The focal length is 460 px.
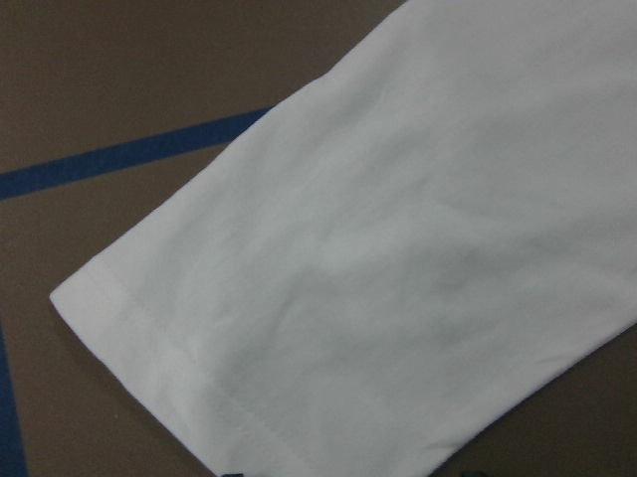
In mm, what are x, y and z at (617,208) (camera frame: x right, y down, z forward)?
(115, -13, 177)

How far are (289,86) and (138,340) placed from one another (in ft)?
0.355

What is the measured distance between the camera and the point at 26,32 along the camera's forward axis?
17.8 centimetres

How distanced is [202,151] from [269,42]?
0.173 feet

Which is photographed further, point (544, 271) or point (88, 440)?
point (544, 271)

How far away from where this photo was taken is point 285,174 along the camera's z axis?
171 mm

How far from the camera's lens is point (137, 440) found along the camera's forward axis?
14.9 centimetres

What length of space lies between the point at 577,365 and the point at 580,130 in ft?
0.299

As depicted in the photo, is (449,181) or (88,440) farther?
(449,181)

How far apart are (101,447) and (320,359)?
0.076 m

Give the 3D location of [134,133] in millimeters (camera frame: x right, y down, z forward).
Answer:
(-68, -40, 172)

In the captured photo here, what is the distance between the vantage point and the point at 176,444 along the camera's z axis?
0.492 ft

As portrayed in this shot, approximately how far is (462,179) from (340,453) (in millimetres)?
107

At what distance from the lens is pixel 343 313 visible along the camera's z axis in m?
0.162

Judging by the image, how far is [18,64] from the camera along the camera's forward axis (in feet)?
0.574

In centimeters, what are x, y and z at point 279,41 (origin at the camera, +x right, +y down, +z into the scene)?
(-1.6, -8.0, 18.4)

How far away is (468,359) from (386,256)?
4.5 cm

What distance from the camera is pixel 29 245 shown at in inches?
6.32

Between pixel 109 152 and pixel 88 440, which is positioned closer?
pixel 88 440

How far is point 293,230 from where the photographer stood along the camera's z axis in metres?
0.167

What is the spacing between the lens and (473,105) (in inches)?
7.19
